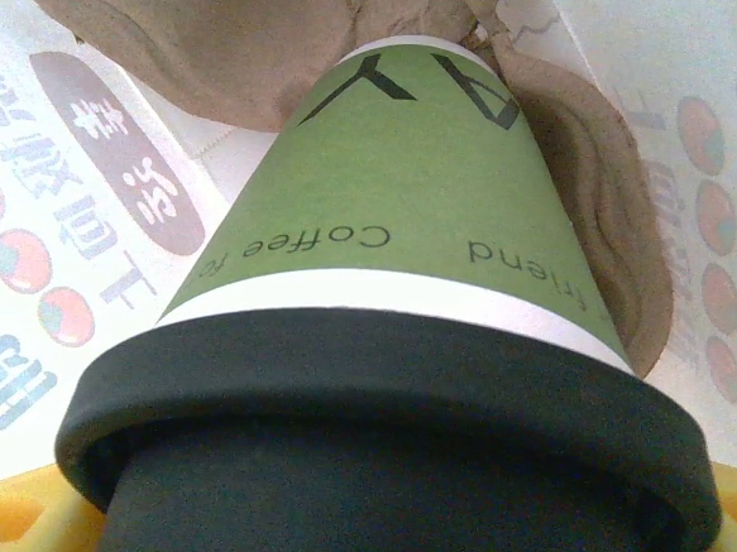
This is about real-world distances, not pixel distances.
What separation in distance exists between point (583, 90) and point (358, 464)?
13.7 cm

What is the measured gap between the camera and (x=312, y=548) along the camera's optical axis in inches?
1.71

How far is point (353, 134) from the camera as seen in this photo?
0.275 feet

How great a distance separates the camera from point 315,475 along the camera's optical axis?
4.7cm

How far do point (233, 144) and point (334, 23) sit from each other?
59 millimetres

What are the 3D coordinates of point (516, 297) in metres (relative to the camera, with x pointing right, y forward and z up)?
(0.018, 0.060, -0.003)

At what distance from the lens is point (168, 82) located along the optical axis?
0.165 m

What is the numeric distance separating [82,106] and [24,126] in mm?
26

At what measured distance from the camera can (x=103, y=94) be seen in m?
0.184

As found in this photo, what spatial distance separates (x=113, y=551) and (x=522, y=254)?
0.060 metres

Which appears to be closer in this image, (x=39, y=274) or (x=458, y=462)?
(x=458, y=462)

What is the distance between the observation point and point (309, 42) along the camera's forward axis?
166mm

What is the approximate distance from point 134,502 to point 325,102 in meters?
0.078

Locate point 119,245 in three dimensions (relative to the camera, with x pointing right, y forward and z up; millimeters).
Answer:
(-105, 209, 13)

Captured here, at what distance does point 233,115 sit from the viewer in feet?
0.591

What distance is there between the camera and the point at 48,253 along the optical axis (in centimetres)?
21.2

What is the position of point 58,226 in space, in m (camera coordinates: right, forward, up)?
(-0.130, 0.207, 0.021)

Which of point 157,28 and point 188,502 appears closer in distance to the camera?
point 188,502

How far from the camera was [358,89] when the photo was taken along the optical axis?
0.099 m

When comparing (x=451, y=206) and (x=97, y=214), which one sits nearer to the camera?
(x=451, y=206)

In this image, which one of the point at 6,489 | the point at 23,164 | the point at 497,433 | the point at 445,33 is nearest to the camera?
the point at 497,433

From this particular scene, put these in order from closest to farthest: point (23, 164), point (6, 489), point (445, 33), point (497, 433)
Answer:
point (497, 433) < point (6, 489) < point (445, 33) < point (23, 164)

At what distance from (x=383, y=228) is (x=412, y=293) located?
12mm
